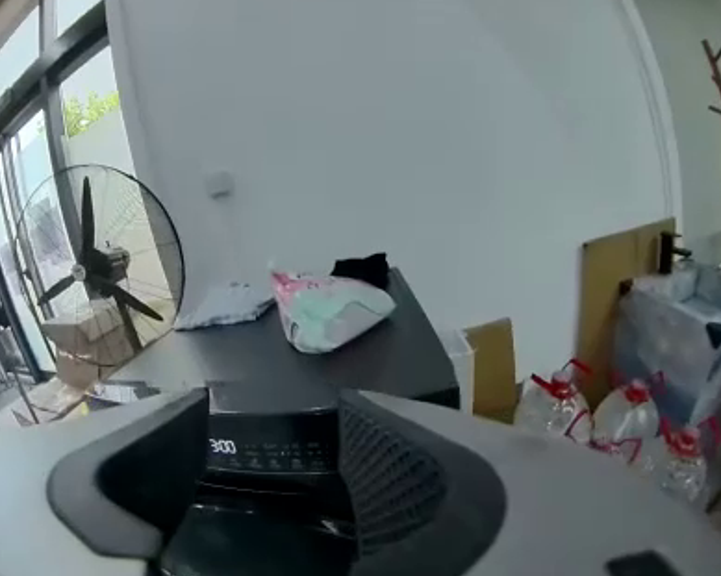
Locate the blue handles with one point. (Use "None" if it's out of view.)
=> None
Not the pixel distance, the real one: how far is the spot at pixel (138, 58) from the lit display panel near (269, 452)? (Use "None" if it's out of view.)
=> Approximately 184.7 cm
